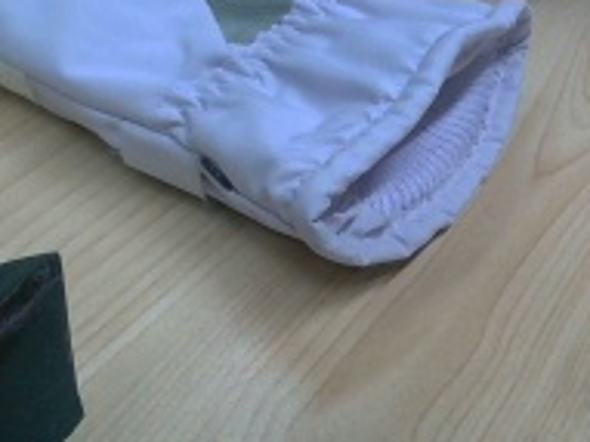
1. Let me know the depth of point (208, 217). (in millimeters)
182 mm
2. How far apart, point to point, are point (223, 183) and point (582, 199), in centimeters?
10.2 cm
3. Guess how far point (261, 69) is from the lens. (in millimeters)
176 mm
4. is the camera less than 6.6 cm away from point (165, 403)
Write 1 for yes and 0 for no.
0
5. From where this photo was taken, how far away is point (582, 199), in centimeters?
18.8 cm
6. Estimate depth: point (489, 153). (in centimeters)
18.9 cm
